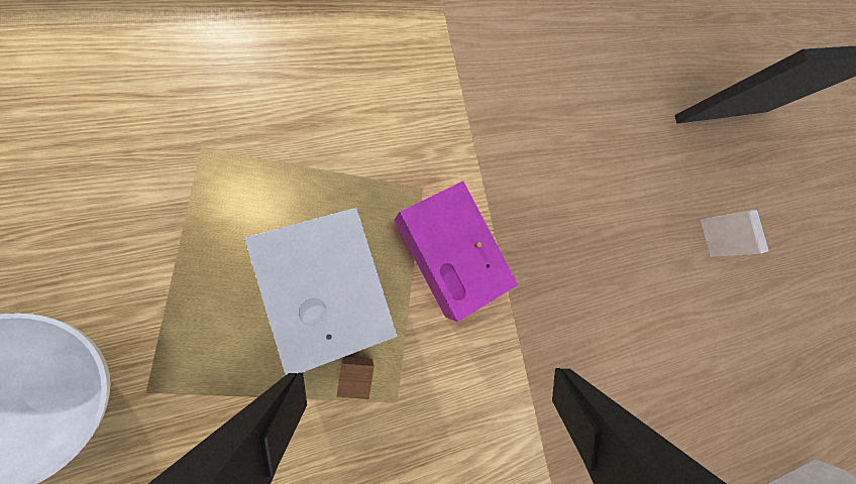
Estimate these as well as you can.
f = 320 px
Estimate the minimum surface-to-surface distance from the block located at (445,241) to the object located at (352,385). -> about 0.103 metres
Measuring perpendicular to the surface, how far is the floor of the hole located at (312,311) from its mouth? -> about 0.004 metres
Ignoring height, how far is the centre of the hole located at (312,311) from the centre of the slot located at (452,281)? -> about 0.150 metres
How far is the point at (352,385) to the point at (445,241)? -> about 0.187 metres
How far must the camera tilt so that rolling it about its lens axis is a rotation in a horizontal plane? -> about 14°
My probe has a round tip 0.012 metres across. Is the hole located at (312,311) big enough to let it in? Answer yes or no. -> yes
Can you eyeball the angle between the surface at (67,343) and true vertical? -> about 44°
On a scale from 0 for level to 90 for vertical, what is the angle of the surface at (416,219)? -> about 0°
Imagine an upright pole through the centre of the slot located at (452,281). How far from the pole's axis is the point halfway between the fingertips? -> about 0.092 metres
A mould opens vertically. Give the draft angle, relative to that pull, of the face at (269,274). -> about 90°
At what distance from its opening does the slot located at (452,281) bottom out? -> about 0.005 metres
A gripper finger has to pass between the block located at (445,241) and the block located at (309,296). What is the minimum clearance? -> about 0.046 metres
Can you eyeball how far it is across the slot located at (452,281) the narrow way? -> about 0.018 metres
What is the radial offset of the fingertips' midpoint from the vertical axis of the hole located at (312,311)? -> about 0.060 metres
